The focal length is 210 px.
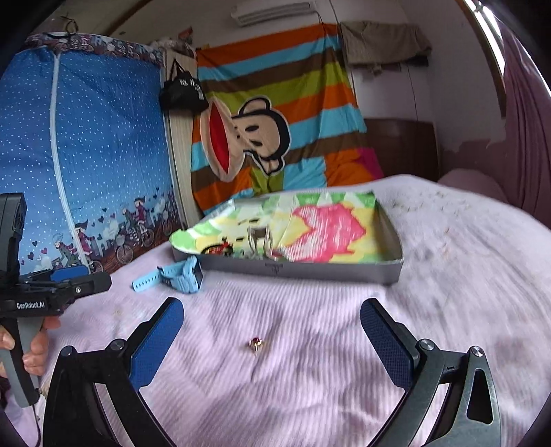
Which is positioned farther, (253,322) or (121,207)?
(121,207)

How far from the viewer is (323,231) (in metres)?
0.374

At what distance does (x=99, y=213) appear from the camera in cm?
67.2

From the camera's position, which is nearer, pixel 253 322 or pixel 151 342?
pixel 151 342

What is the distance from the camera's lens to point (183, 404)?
0.117 meters

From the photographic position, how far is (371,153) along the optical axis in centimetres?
130.3

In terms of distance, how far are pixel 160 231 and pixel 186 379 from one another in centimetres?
107.6

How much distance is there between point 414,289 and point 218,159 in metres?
1.390

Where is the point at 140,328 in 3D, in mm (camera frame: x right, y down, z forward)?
(-57, 39, 73)

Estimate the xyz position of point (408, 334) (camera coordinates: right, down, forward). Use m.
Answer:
(0.057, 0.039, 0.068)

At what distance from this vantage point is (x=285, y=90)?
4.358 ft

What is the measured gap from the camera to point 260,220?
44.7 centimetres

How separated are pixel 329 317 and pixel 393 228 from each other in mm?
186

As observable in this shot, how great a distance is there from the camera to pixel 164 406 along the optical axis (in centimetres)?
10.9

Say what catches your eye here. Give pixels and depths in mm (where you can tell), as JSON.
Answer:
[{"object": "watch", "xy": [172, 273]}, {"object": "tray", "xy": [310, 270], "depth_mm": 250}]

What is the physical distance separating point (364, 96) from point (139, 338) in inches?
73.06

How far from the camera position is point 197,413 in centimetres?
11.2

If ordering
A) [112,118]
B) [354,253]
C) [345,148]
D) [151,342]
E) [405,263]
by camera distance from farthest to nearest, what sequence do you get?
1. [345,148]
2. [112,118]
3. [354,253]
4. [405,263]
5. [151,342]
